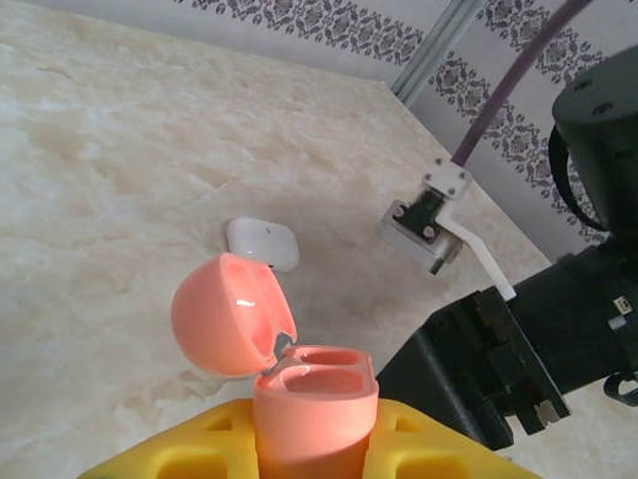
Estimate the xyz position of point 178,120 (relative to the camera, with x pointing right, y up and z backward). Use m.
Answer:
(-0.136, 0.115, -0.468)

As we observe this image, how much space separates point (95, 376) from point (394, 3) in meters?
0.727

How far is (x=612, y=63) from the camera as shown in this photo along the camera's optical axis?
0.664 feet

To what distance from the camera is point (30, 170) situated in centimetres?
33.1

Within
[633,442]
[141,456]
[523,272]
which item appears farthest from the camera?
[523,272]

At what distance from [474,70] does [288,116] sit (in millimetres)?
425

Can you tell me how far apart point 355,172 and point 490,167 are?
36.6 centimetres

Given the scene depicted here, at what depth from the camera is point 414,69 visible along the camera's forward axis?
2.983 feet

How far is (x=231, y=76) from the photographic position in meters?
0.594

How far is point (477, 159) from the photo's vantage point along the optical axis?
86.1 cm

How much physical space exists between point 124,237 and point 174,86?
237 millimetres

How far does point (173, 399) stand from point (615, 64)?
27.1cm

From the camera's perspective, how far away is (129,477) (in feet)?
0.203

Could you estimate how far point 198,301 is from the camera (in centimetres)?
7.8

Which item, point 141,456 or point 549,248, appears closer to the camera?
point 141,456

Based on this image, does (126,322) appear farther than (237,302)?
Yes

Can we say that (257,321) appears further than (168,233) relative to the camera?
No

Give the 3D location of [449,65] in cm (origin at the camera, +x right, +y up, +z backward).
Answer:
(23.6, 31.4, -88.5)

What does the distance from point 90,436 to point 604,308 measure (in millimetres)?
250

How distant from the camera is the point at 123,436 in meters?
0.244

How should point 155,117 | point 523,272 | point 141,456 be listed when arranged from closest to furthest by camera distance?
point 141,456 → point 155,117 → point 523,272

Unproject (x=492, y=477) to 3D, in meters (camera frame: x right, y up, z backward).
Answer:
(0.023, -0.032, -0.064)

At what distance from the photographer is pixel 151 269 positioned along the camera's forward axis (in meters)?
0.328
